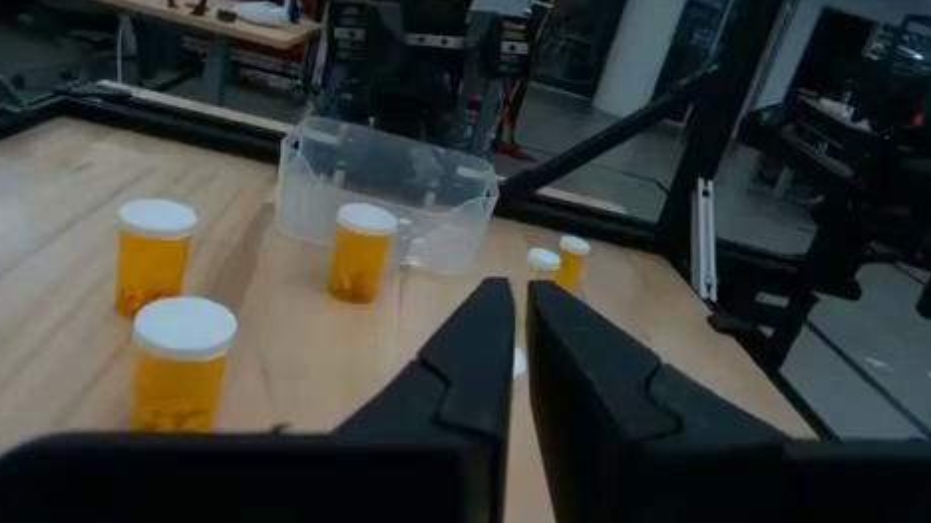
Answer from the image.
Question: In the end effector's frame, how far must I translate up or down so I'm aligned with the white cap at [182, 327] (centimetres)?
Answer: 9.6 cm down.

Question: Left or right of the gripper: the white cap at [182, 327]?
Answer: Left.

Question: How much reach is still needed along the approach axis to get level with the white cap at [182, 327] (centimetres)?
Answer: Roughly 15.9 cm.

